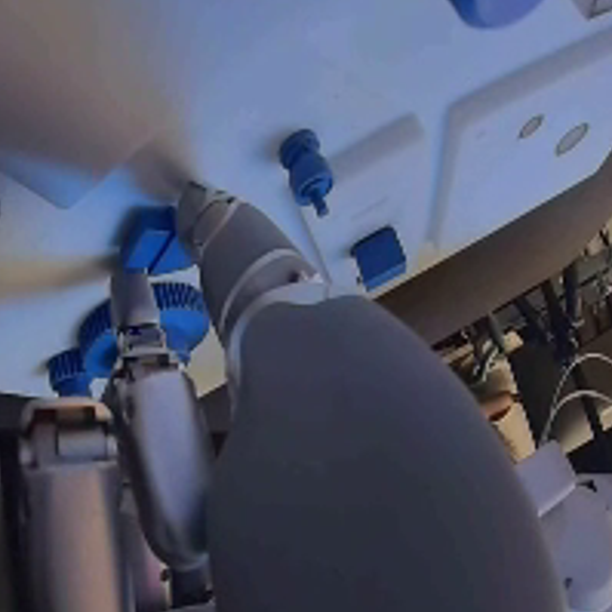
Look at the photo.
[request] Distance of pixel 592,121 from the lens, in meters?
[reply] 0.189 meters.
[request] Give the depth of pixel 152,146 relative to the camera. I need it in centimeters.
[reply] 10.4 centimeters.
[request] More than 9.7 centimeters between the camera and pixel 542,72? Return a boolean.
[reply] True
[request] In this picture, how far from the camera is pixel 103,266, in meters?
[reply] 0.135 meters.
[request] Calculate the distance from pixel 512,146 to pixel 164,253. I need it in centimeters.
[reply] 15.6 centimeters.
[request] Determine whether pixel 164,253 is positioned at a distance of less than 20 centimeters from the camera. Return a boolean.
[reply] True
